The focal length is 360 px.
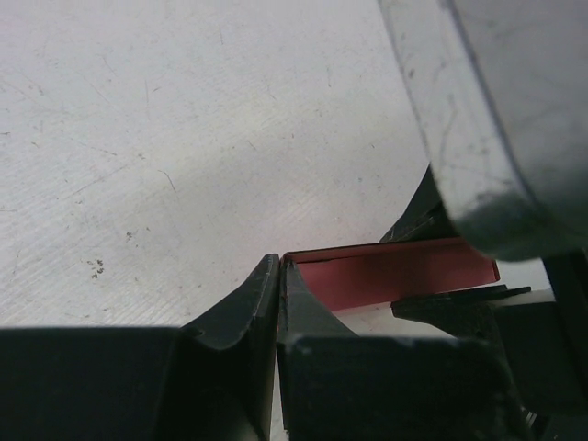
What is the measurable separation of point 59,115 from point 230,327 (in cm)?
23.7

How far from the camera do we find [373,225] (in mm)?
280

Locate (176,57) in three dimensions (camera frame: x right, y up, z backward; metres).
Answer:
(-0.092, 0.133, -0.286)

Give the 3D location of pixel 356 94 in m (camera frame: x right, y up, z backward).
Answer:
(0.058, 0.119, -0.328)

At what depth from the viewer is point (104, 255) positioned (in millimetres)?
216

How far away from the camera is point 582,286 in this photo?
70mm

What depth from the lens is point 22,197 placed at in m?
0.21

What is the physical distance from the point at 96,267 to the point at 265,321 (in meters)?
0.17

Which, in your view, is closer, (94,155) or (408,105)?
(94,155)

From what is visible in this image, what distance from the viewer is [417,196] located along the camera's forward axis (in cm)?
15.7

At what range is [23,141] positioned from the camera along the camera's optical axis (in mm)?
227

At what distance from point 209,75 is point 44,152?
0.13 m

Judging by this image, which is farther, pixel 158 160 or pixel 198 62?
pixel 198 62

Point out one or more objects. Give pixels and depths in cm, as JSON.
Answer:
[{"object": "red panel", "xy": [395, 275], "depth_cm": 17.8}]

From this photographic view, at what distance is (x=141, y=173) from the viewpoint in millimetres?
242

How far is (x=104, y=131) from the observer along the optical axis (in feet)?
0.80

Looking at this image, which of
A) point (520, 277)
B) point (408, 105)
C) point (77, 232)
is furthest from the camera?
point (408, 105)

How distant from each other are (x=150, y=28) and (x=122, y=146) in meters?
0.12
